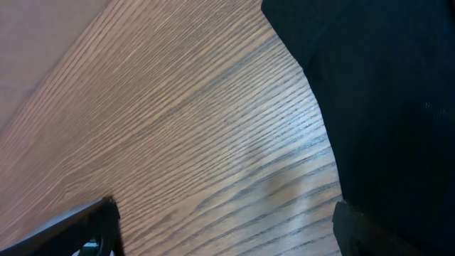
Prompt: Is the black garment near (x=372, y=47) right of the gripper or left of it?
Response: Right

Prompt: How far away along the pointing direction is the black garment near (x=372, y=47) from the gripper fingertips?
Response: 83 mm

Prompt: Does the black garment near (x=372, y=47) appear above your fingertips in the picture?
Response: Yes

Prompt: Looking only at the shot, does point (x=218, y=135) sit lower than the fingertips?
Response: No

